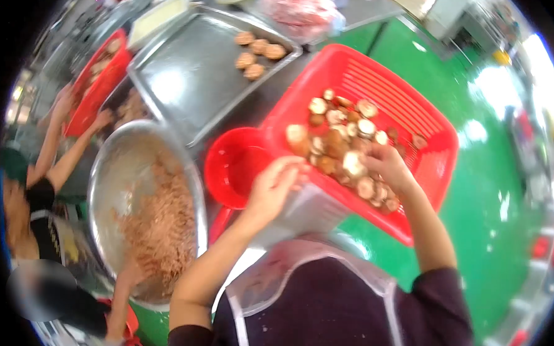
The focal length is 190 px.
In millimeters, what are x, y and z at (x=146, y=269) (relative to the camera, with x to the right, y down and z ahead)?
(-383, 267, 400)

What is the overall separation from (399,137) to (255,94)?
48.4 centimetres

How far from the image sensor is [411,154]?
514 mm

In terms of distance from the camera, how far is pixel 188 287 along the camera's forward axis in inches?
9.35

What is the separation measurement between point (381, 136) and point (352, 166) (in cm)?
24.1

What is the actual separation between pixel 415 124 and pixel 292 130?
40.6 centimetres

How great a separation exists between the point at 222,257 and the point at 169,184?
0.38 meters

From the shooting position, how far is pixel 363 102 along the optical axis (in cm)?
52.7

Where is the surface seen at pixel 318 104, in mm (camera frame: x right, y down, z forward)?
(116, -199, 510)

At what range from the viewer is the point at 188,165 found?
0.37 meters

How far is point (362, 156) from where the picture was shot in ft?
1.09

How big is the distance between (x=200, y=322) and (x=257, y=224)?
0.593ft

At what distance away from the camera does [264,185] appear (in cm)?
28.1

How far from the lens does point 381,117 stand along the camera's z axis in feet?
1.71

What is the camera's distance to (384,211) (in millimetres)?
449

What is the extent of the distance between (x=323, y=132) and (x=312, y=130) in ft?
0.10

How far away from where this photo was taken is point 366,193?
461 millimetres

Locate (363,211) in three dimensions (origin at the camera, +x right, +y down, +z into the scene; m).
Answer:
(0.189, 0.083, 0.378)
